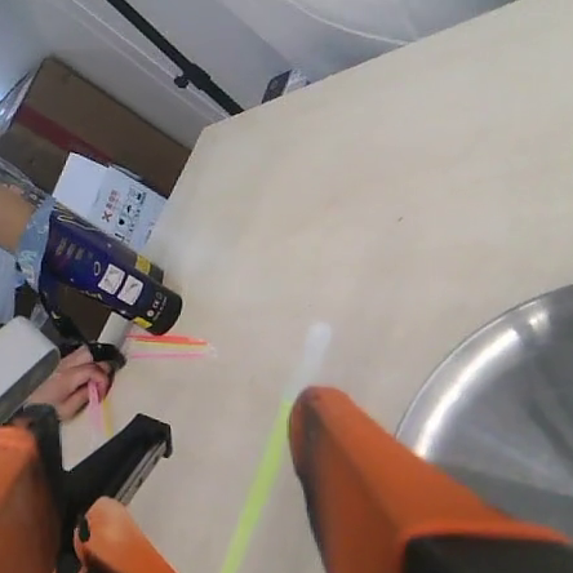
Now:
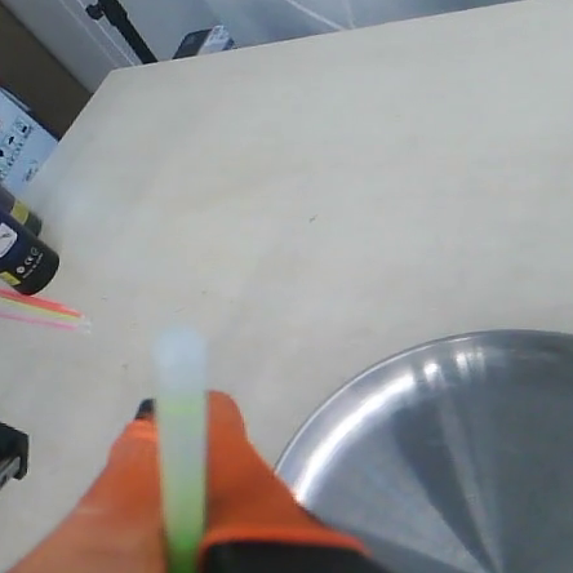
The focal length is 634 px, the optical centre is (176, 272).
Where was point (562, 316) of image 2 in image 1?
out of view
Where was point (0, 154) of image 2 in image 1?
[121, 222]
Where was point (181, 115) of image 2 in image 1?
[269, 152]
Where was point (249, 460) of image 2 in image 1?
on the gripper
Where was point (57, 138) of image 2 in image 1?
[166, 197]
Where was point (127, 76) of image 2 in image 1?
[219, 130]
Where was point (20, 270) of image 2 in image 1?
[149, 313]
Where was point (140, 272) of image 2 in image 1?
[253, 296]
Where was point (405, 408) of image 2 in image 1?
[505, 366]
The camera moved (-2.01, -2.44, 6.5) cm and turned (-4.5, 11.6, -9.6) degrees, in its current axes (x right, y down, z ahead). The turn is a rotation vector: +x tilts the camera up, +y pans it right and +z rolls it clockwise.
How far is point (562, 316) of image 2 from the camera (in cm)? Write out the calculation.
Match in image 1: out of view, so can't triangulate
Depth ≈ 32.5 cm
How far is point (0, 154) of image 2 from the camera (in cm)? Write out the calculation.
Match in image 1: (121, 222)
Lens distortion: small
Corrected for the turn = (121, 222) rotated by (4.5, -11.6, 9.6) degrees = (1, 149)
Shift in y = 149 − 154 = -5 px, too small to triangulate
Depth ≈ 135.4 cm
